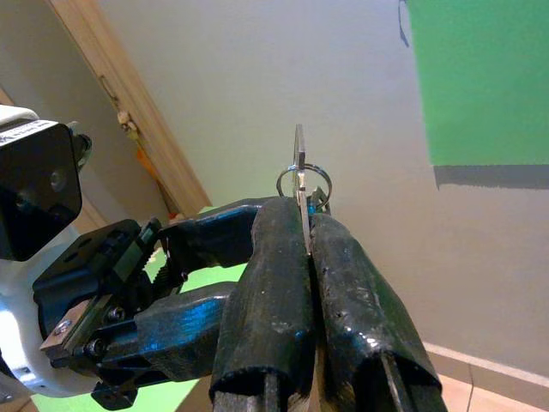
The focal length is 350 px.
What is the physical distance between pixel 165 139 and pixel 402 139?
25.89 inches

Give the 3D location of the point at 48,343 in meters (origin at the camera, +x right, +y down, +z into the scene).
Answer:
(-0.078, 0.049, 0.117)

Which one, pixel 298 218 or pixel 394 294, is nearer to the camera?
pixel 394 294

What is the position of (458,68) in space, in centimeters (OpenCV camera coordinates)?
(24.0, -17.4, 45.1)

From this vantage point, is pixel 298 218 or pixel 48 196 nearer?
pixel 298 218

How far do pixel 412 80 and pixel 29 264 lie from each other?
0.511 meters

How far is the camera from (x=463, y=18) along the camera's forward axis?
0.418 meters

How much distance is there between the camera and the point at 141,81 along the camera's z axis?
0.906m

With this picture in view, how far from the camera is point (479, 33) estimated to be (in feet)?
1.368

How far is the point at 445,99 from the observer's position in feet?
1.585

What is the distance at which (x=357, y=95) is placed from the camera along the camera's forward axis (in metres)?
0.569

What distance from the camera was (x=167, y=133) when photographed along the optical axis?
3.202ft

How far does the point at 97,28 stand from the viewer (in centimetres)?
90.3

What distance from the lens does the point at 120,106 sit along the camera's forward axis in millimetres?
969

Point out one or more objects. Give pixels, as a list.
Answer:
- ring (302,182)

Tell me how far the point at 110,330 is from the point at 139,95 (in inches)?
36.56

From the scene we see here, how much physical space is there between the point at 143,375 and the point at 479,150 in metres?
0.527

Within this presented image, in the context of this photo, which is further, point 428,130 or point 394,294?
point 428,130
